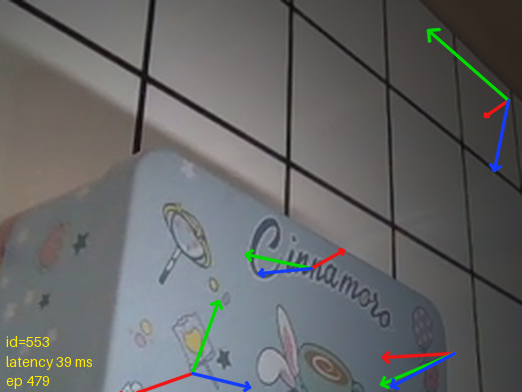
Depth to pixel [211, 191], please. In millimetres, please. 246 mm
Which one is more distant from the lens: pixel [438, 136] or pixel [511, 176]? pixel [511, 176]
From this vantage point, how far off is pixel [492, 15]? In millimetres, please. 676 mm
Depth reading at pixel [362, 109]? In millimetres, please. 495 mm
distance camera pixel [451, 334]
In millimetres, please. 509 mm
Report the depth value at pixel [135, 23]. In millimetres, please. 355 mm
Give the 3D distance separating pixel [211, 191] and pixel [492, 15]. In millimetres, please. 497 mm
